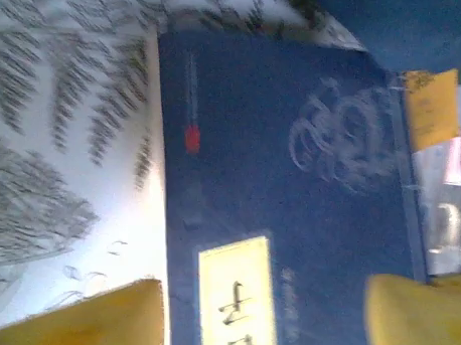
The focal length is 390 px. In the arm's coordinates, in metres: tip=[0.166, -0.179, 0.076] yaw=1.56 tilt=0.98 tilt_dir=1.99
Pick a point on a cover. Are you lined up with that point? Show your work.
Cover: pixel (287, 213)
Going straight down, the gripper lands at: (116, 247)
Offset right in the picture ~ 0.059 m
Offset up in the picture ~ 0.003 m
Picture right, in the arm's axes = (cos(yaw), sin(yaw)) = (cos(1.56), sin(1.56)) = (0.011, 1.000)
Picture up, in the arm's axes = (-sin(yaw), cos(yaw)) = (-1.000, 0.011)
Move = offset right * picture right + offset up * picture up = 0.059 * (0.011, 1.000) + 0.003 * (-1.000, 0.011) = (-0.002, 0.059) m
New position = tip + move = (0.166, -0.179) + (-0.002, 0.059) = (0.164, -0.120) m
Length of the move = sqrt((-0.002)**2 + 0.059**2) = 0.059 m
Lined up (within 0.02 m)? 0.059 >= 0.02, so no
